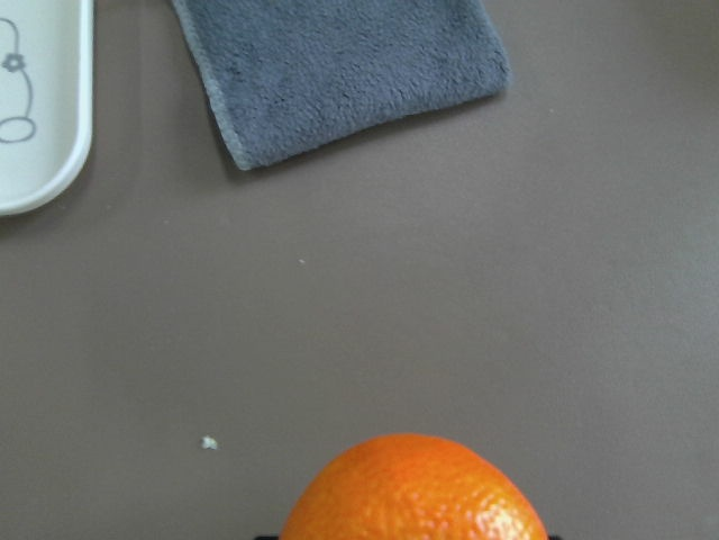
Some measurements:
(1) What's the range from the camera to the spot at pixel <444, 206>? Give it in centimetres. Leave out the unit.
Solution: 21.8
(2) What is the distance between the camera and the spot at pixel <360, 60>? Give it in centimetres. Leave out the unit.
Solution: 21.9
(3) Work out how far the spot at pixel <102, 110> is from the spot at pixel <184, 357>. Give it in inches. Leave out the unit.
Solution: 4.6
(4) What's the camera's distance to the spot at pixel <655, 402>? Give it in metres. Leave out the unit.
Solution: 0.199
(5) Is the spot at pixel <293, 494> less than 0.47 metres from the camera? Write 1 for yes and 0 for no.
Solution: 1
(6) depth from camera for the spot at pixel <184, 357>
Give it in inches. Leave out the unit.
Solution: 8.3
